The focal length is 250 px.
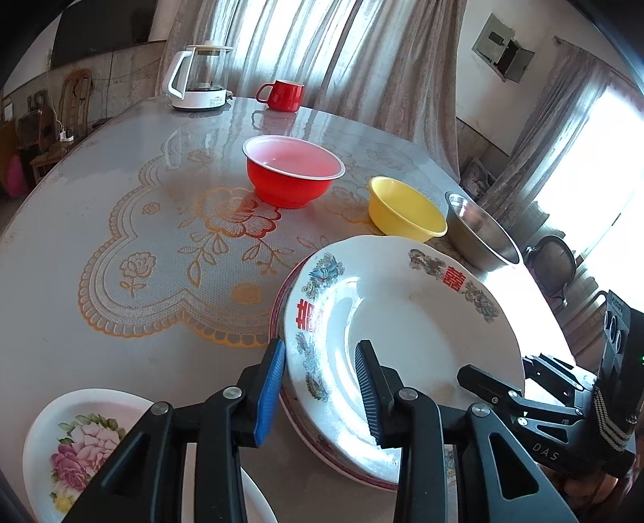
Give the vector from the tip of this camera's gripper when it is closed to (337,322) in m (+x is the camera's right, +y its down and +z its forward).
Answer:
(0.013, -0.007, 0.039)

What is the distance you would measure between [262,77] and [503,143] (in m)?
2.564

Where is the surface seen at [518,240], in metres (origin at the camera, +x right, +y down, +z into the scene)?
(1.904, -0.394, 1.793)

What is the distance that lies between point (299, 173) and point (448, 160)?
200.6 centimetres

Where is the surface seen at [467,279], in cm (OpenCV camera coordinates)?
(13.9, -0.2, 20.4)

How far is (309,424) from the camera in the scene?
102mm

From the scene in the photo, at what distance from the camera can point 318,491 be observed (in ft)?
0.356

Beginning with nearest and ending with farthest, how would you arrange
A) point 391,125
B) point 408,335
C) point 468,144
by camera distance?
point 408,335 → point 391,125 → point 468,144

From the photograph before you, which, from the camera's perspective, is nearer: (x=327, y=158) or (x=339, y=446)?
(x=339, y=446)

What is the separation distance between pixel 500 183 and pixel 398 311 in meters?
2.501

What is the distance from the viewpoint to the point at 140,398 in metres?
0.087

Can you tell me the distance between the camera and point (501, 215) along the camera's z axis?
1.875 meters

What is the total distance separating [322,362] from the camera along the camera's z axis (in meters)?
0.139

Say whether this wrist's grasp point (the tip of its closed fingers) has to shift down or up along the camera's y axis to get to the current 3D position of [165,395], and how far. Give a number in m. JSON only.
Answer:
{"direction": "down", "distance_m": 0.034}

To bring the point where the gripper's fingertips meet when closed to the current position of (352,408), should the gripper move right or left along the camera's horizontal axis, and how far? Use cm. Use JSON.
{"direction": "right", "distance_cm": 2.0}

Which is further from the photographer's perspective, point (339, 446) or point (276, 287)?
point (276, 287)

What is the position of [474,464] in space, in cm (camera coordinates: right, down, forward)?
(4.3, 5.1, 4.5)

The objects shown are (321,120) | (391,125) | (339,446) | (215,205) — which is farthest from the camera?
(391,125)

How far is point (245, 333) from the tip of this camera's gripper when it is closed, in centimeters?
6.0

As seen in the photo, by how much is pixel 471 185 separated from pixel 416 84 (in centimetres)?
133.7

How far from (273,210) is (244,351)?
6.31 inches

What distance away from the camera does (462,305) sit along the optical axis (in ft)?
0.657

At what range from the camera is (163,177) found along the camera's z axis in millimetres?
237

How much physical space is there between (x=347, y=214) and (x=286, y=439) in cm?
25.4

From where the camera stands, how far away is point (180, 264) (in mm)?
177

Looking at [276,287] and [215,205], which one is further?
[215,205]

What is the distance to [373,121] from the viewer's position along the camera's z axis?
1.521 metres
